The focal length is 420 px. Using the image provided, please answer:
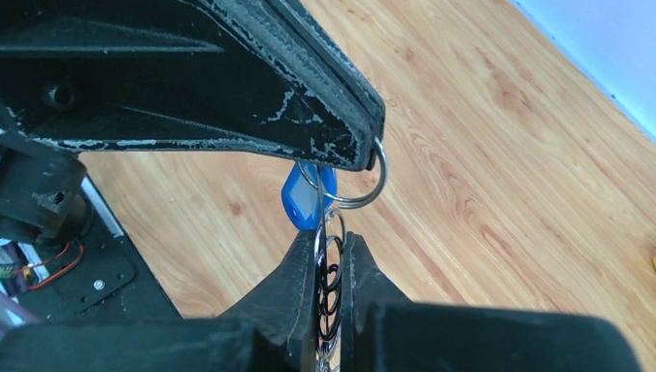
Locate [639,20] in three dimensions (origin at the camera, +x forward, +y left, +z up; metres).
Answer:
(0.607, -0.457, 0.242)

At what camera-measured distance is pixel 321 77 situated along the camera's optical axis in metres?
0.079

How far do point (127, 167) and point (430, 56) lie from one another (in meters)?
0.457

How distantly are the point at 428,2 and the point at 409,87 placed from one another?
180 mm

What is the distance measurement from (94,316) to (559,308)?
0.542 metres

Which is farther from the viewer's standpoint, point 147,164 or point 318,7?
point 318,7

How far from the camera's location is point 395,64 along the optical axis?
24.51 inches

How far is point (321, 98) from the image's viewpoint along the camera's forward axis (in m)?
0.079

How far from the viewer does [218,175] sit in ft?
1.675

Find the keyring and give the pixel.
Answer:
(373, 180)

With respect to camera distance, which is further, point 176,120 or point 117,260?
point 117,260

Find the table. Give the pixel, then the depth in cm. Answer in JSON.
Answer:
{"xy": [503, 154], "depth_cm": 59.5}

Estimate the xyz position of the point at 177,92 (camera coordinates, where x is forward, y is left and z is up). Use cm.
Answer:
(8.9, 3.2, 2.0)

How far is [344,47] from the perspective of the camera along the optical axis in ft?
2.029

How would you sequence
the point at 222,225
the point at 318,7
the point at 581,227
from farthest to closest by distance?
the point at 318,7 → the point at 581,227 → the point at 222,225

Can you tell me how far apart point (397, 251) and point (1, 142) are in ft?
1.338

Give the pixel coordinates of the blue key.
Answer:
(302,200)

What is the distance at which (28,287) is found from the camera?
42.5 centimetres

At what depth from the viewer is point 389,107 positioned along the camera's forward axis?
0.591 m

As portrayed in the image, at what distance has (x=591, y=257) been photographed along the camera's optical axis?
1.824ft
